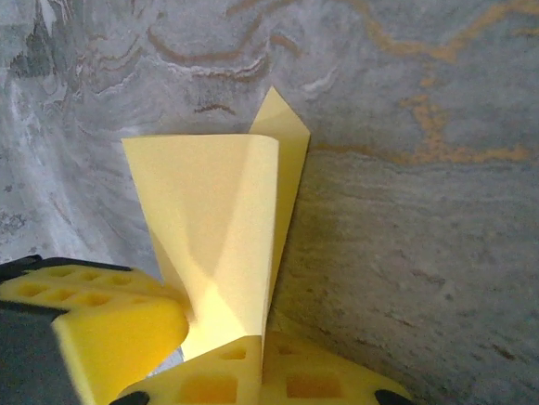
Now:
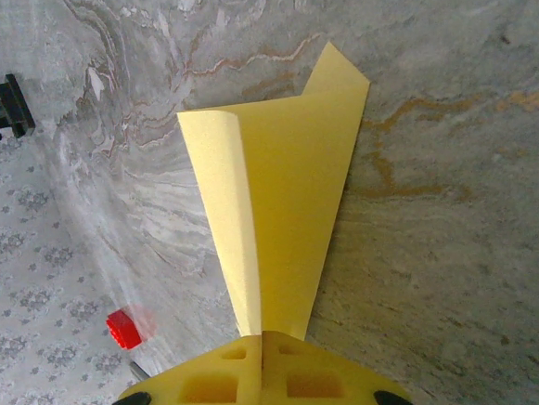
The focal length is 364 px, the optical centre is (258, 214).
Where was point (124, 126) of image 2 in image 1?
[78, 69]
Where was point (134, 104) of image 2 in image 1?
[89, 39]
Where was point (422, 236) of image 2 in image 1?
[475, 226]
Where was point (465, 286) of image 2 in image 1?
[533, 304]
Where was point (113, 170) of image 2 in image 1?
[66, 125]
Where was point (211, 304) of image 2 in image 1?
hidden
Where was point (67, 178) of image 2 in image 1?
[19, 136]
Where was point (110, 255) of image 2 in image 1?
[63, 226]
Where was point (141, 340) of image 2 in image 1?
hidden
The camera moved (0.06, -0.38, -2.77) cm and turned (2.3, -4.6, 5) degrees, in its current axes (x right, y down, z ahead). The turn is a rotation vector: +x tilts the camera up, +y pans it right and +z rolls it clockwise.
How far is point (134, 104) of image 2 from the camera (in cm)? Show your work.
Match in image 1: (89, 39)
Lens distortion: small
Corrected for the turn = (89, 39) rotated by (-2.3, 4.6, -5) degrees = (113, 75)
Shift in y = 75 - 104 = -29 px
Pixels from centre = 75 - 214 = -139 px
Depth = (focal length · move down - pixels from centre · move ahead) / shift = (364 · (-0.38) - (-139) · (-2.77)) / (-29) = (-138.32 - 385.03) / (-29) = -523.35 / (-29) = 18.0 cm
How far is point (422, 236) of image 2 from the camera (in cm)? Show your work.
Match in image 1: (475, 226)
Lens distortion: small
Corrected for the turn = (475, 226) rotated by (-2.3, 4.6, -5) degrees = (518, 220)
Shift in x = 518 - 422 = 96 px
Pixels from centre = 518 - 258 = 260 px
Depth = (focal length · move right - pixels from centre · move ahead) / shift = (364 · 0.06 - 260 · (-2.77)) / 96 = (21.84 - (-720.2)) / 96 = 742.04 / 96 = 7.7 cm
